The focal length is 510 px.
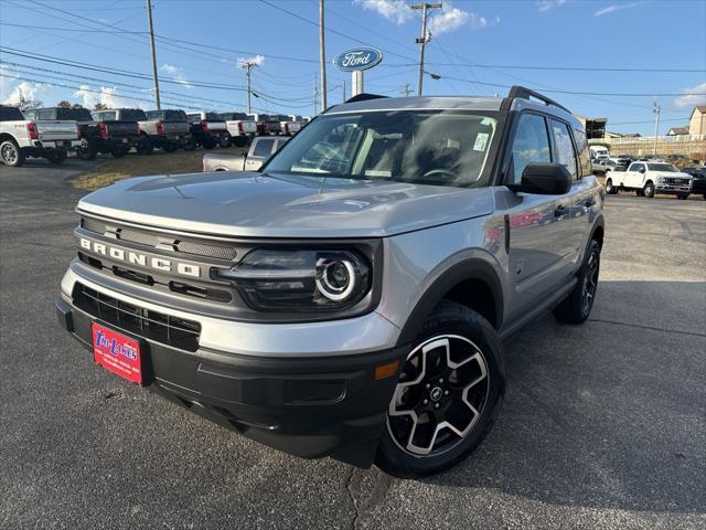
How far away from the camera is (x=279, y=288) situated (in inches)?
74.6

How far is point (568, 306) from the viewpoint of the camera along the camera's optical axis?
15.4ft

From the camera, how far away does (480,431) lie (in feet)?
8.43

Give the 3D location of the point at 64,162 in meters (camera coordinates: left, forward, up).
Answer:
(11.34, 20.16, 4.01)

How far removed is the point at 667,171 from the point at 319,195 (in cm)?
2871

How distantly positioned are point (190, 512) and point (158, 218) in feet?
4.12

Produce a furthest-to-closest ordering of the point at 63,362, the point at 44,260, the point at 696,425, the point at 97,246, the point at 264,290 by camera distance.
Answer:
the point at 44,260
the point at 63,362
the point at 696,425
the point at 97,246
the point at 264,290

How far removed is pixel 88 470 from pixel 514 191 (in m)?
2.64

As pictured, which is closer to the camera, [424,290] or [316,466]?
[424,290]

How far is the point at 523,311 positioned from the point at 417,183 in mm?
1149

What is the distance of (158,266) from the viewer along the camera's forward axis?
6.91ft

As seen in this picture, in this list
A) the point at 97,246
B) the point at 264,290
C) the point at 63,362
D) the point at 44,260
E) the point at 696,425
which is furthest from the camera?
the point at 44,260

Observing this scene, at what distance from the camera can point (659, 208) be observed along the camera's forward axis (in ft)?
61.1

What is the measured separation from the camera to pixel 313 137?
3.74 metres

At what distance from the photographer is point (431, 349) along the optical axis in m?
2.31

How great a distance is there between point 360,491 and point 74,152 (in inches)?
968

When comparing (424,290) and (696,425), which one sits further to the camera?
(696,425)

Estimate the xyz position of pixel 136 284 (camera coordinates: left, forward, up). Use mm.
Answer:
(941, 2227, -84)

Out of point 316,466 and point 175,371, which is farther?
point 316,466

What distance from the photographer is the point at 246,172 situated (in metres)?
3.30

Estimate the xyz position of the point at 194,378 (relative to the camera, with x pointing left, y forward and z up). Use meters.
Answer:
(0.60, 1.94, -0.43)

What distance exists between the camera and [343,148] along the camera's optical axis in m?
3.44

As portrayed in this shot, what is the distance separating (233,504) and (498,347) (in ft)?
4.74
